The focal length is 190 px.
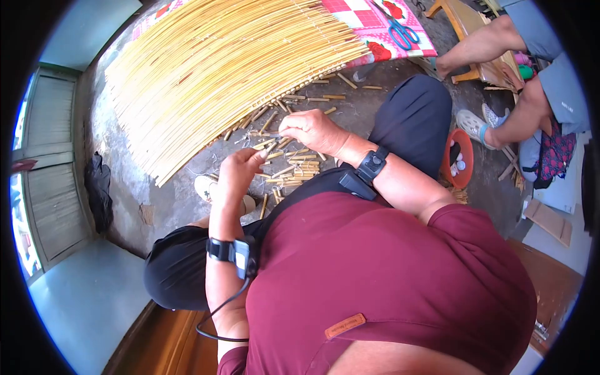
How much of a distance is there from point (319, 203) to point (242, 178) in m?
0.137

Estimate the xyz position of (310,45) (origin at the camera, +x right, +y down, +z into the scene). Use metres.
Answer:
(0.012, -0.280, 0.303)

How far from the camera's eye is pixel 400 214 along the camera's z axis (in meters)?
0.224

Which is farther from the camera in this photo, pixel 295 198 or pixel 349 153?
pixel 295 198

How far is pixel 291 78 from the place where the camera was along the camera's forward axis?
312 mm

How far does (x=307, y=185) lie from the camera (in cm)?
39.9

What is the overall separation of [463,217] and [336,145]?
0.233 meters

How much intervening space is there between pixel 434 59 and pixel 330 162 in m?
0.710

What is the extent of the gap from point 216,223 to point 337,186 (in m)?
0.224

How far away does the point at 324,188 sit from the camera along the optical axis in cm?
36.8

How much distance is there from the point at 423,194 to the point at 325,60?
0.993 feet

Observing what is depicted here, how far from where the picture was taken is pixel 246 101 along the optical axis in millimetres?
314

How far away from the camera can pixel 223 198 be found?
0.286 m

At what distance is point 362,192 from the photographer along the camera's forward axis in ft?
1.087

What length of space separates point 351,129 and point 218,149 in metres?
0.501

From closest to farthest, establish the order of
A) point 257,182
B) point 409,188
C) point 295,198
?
point 409,188, point 295,198, point 257,182

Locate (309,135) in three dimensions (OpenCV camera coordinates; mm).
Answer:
(9, -88, 321)

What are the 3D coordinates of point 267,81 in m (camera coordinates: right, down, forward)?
(-0.069, -0.194, 0.310)

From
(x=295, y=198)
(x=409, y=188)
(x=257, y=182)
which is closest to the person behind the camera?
(x=409, y=188)

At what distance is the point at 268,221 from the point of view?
0.379m

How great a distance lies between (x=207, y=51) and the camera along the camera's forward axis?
0.285 m

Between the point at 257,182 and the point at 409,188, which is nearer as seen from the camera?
the point at 409,188
